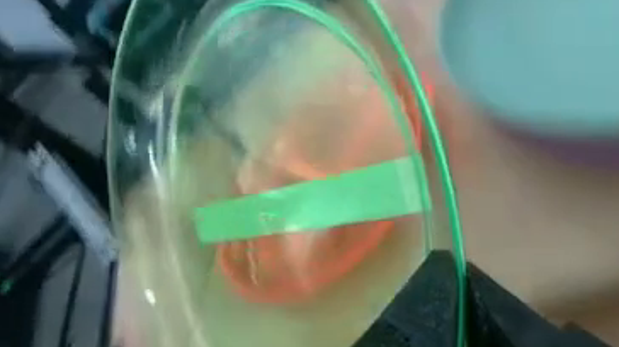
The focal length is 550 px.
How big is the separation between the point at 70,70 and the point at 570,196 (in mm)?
560

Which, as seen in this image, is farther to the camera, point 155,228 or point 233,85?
point 155,228

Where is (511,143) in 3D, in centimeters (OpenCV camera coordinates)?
(9.7, -1.4, 25.6)

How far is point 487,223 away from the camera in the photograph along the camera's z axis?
0.781ft

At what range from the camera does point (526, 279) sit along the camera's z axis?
209 millimetres

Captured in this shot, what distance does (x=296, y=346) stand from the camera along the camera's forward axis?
0.501ft

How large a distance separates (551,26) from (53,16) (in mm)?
2391

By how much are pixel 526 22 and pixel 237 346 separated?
0.186 m

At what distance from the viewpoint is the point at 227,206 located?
0.171m

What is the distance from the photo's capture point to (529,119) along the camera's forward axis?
0.604ft

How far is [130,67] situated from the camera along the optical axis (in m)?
0.192

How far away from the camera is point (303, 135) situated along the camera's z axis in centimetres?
15.0

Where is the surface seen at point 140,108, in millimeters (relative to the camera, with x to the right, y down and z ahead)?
(-55, -22, 194)

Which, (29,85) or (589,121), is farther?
(29,85)

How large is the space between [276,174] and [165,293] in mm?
63

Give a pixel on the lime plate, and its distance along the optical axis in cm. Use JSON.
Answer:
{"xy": [276, 215], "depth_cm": 15.6}

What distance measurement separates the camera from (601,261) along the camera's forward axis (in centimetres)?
19.0
